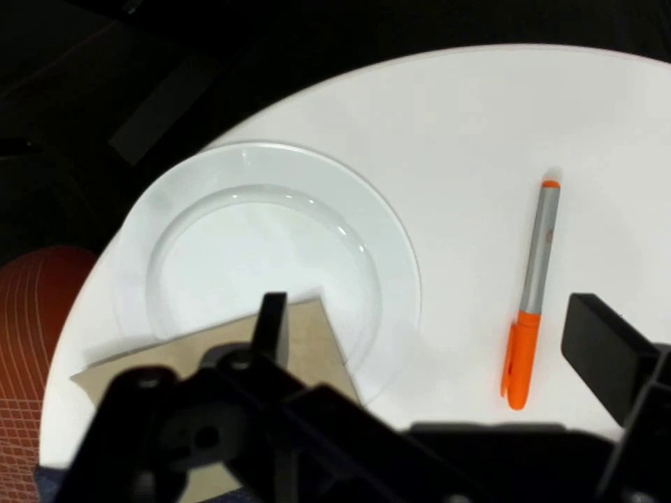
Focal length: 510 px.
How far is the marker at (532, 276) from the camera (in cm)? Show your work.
Physical size ≈ 13.0 cm
Opposite edges: (511, 407), (548, 180)
Size in the image = √((548 − 511)² + (407 − 180)²) = 230 px
Depth = focal length × physical size / size in the image = 510 × 13.0 / 230 = 28.8 cm
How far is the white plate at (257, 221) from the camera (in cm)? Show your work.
Physical size ≈ 17.4 cm
Opposite edges: (126, 219), (419, 298)
Size in the image = √((419 − 126)² + (298 − 219)²) = 303 px
Depth = focal length × physical size / size in the image = 510 × 17.4 / 303 = 29.3 cm
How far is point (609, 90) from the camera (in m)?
0.26
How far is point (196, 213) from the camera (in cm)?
29.0
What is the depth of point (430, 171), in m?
0.28
